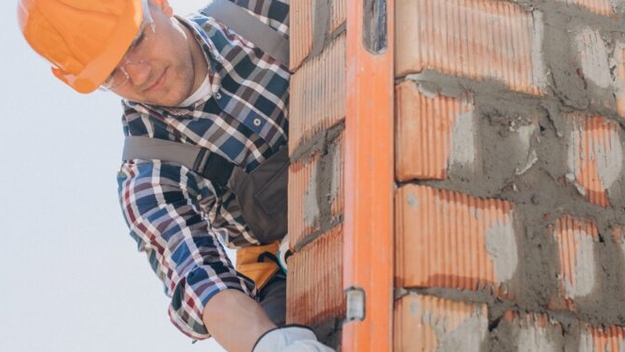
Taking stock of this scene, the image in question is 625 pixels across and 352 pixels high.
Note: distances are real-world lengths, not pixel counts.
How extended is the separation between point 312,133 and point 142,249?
34.5 inches

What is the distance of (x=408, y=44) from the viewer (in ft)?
8.21

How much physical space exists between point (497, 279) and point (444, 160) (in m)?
0.28

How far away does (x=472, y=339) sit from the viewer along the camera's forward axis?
2376mm

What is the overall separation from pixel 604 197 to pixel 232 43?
1282mm

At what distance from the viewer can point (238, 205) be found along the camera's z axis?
3.53 meters

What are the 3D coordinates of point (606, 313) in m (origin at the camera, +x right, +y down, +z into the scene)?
(0.67, 0.31, 2.55)

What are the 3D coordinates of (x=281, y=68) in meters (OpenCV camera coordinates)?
(-0.09, -0.32, 3.32)

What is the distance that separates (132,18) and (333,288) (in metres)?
1.09

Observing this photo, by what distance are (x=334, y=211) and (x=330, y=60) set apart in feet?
1.25

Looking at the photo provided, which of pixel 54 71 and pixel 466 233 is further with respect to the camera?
pixel 54 71

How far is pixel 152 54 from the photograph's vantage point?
332 cm

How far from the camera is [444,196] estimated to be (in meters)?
2.45

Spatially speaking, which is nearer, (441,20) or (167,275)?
(441,20)

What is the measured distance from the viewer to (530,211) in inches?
100

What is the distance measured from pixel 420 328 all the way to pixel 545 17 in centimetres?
86

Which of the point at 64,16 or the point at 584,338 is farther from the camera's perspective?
the point at 64,16

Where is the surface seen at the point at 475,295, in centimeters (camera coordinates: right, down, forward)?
(35, 26, 241)

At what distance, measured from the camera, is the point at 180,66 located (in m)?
3.34

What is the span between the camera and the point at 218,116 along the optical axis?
337cm

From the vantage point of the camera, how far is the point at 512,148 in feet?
8.43
